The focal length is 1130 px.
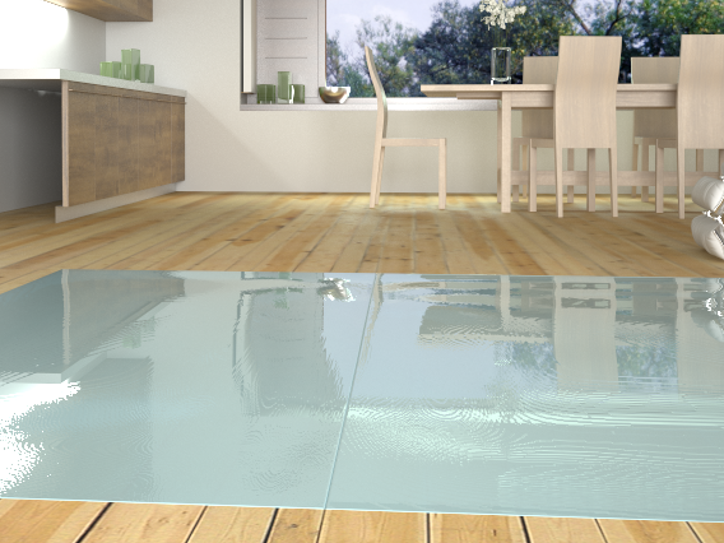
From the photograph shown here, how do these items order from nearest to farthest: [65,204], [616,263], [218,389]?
1. [218,389]
2. [616,263]
3. [65,204]

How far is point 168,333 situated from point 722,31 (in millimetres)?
7378

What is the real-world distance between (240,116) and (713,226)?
16.8 feet

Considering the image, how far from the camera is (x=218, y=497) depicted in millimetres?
1548

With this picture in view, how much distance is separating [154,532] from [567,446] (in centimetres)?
70

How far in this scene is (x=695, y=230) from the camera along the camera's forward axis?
462 cm

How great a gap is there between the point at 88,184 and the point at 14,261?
209 centimetres

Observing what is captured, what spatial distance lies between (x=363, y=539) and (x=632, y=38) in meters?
8.22

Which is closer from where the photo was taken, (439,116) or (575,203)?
(575,203)

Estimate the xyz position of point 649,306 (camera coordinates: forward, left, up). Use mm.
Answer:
(3233, -800, -94)

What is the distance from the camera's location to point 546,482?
164 centimetres

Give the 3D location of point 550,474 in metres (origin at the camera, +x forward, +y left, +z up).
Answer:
(1.68, -0.27, -0.29)

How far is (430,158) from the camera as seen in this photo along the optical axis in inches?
346

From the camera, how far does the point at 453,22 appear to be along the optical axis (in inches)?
357

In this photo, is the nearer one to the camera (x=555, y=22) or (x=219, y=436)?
(x=219, y=436)

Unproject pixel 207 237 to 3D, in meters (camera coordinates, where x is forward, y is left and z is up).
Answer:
(5.13, 0.71, 0.15)

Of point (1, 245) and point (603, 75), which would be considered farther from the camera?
point (603, 75)

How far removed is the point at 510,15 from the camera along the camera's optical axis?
7.09 meters

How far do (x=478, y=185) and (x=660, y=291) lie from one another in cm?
532

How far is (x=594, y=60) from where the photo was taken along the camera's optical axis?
20.8 ft

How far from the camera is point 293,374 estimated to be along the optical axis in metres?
2.31

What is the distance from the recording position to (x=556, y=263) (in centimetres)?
424

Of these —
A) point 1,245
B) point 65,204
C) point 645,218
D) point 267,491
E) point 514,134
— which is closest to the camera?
point 267,491
